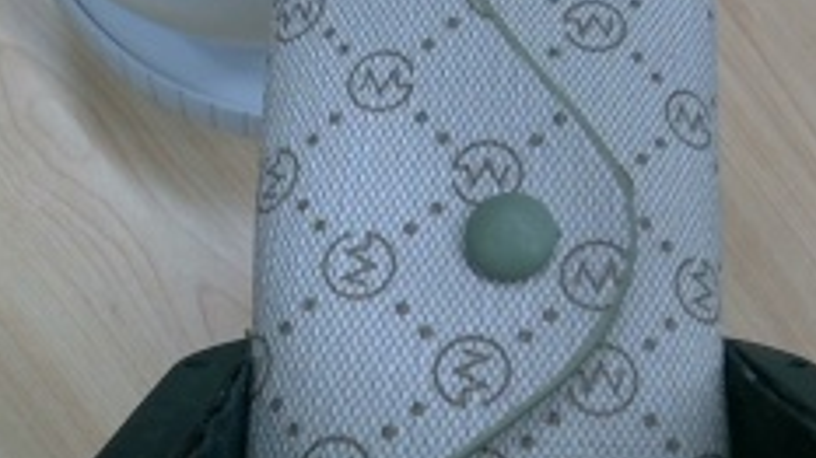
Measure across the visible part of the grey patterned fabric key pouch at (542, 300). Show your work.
Real size ≈ 5.2 cm
Edge pixels: (257, 300), (716, 300)
Size in pixels = 716 - 257 = 459 px
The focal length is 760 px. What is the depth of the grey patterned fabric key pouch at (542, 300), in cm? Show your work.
Distance = focal length × real size / size in pixels = 760 × 5.2 / 459 = 8.6 cm
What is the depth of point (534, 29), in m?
0.090
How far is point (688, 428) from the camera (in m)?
0.082
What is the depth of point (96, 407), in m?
0.219
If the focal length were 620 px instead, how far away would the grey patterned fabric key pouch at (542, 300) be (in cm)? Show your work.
Distance = focal length × real size / size in pixels = 620 × 5.2 / 459 = 7.0 cm
